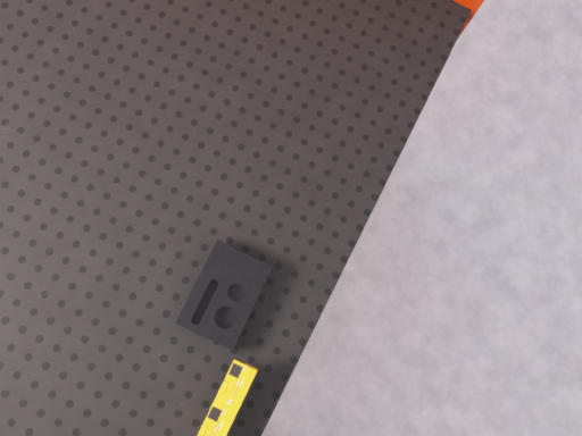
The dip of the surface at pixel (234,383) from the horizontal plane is 10°.
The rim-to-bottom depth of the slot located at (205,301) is 0.009 m.
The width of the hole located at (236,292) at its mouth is 0.029 m.
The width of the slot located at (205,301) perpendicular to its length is 0.014 m.
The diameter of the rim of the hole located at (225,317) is 0.036 m.
